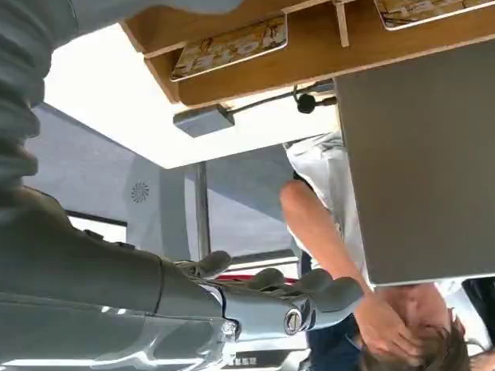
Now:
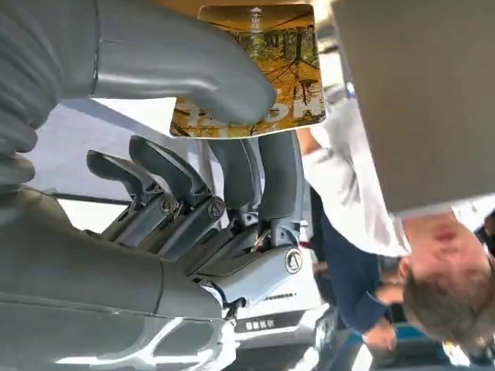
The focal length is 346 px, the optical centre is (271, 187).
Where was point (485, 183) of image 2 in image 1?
[473, 262]
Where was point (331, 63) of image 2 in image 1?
[327, 113]
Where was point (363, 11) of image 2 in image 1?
[362, 72]
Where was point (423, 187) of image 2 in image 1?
[409, 260]
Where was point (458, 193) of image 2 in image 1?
[445, 270]
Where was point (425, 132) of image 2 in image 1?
[414, 201]
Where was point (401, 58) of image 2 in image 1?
[395, 122]
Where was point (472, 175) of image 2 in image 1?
[460, 252]
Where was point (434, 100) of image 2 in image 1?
[425, 168]
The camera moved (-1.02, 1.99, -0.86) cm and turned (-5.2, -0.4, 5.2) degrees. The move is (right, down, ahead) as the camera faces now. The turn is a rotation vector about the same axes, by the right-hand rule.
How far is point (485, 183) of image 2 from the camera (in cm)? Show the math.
Same point in image 1: (473, 262)
Lens distortion: small
Without the rotation = (473, 262) rotated by (5.2, 0.4, -5.2) degrees = (478, 212)
Disparity in y = 212 − 183 = 29 px
Pixels from centre = 212 − 187 = 25 px
Depth = (focal length × move down − pixels from centre × move ahead) ÷ disparity = (346 × 1.99 − 25 × (-0.86)) ÷ 29 = (688.54 − (-21.5)) ÷ 29 = 710.04 ÷ 29 = 24.5 cm
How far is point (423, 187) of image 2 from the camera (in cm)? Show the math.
Same point in image 1: (409, 260)
Lens distortion: small
Without the rotation = (409, 260) rotated by (5.2, 0.4, -5.2) degrees = (415, 215)
Disparity in y = 215 − 187 = 28 px
Pixels from centre = 215 − 187 = 28 px
Depth = (focal length × move down − pixels from centre × move ahead) ÷ disparity = (346 × 1.99 − 28 × (-0.86)) ÷ 28 = (688.54 − (-24.08)) ÷ 28 = 712.62 ÷ 28 = 25.5 cm
